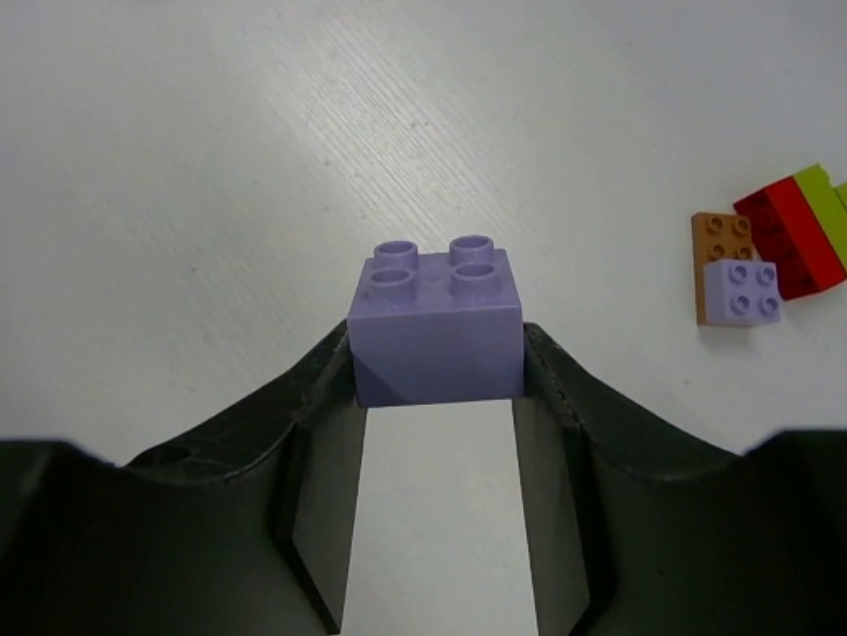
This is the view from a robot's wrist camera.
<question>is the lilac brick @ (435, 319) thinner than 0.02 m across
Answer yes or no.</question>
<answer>No.</answer>
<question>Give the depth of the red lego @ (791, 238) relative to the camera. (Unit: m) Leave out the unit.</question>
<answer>0.344</answer>
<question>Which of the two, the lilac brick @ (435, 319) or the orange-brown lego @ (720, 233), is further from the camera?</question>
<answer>orange-brown lego</answer>
